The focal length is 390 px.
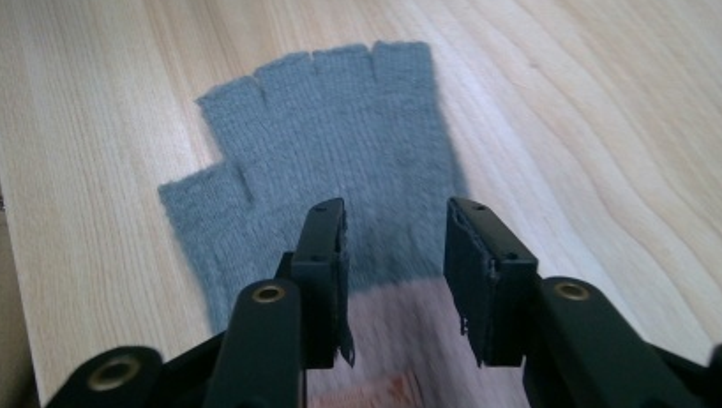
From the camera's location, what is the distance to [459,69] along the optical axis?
6.63 inches

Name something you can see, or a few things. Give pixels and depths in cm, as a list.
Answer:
- grey glove (327, 159): 15.1 cm

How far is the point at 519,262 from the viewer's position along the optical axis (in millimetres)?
69

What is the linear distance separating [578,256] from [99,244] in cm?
19.1

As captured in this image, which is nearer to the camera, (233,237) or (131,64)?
(233,237)

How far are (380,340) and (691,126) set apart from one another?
154 millimetres

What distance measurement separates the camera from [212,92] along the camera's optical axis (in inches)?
6.62

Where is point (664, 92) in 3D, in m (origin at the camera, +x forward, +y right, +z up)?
(0.161, 0.129, 0.047)

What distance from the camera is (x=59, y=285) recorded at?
0.154 meters

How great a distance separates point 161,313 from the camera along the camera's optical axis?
149 millimetres

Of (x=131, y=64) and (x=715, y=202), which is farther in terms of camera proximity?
(x=131, y=64)

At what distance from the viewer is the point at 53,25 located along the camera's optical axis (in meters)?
0.186

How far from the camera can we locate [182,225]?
149mm

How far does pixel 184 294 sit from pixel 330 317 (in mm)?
99

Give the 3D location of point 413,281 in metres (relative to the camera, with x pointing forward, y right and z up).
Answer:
(0.146, 0.020, -0.030)

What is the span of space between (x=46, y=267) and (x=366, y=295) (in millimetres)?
131

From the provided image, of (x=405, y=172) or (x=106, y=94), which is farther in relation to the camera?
(x=106, y=94)

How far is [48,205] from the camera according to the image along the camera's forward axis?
0.163 meters
